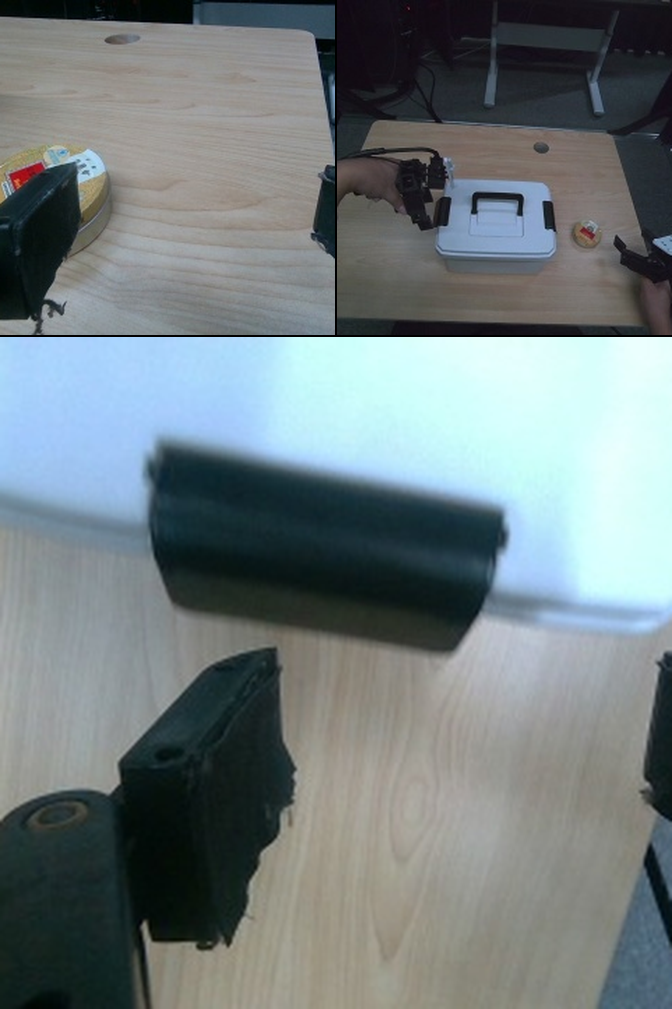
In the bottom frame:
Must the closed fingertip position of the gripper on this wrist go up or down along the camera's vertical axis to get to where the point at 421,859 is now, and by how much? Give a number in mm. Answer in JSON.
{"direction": "down", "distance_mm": 85}

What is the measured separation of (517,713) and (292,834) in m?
0.122

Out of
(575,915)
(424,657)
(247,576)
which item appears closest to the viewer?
(247,576)

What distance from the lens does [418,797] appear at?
0.952 ft

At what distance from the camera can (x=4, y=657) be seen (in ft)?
0.930

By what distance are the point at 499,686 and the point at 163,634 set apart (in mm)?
152

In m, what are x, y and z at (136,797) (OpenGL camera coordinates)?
(-0.022, -0.014, -0.071)

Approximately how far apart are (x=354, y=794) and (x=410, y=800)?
27 millimetres

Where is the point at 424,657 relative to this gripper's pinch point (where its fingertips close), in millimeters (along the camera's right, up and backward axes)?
(17, 15, -163)

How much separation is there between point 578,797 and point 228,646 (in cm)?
18.2

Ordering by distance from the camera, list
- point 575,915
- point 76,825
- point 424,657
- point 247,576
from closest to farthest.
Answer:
point 76,825 → point 247,576 → point 424,657 → point 575,915

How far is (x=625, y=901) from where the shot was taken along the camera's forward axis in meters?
0.299

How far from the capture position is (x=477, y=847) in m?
0.295

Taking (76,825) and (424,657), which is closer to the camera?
(76,825)

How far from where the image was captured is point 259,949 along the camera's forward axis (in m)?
0.312

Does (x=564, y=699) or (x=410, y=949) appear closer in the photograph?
(x=564, y=699)

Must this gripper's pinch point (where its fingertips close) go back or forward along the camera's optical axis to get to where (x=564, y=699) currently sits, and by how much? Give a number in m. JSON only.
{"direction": "forward", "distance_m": 0.165}

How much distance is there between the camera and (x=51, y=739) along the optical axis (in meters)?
0.291

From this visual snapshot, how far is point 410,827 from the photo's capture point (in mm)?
294

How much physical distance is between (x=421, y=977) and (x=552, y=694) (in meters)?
0.164

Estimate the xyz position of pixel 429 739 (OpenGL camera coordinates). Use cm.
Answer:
(4.5, -3.1, -28.3)

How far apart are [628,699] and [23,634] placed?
0.274m

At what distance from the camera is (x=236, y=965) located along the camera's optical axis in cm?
31.5

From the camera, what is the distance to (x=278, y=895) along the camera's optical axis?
0.305m

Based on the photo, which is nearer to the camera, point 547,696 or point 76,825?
point 76,825

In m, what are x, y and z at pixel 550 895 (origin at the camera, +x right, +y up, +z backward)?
(0.110, -0.114, -0.299)

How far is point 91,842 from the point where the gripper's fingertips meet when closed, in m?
0.068
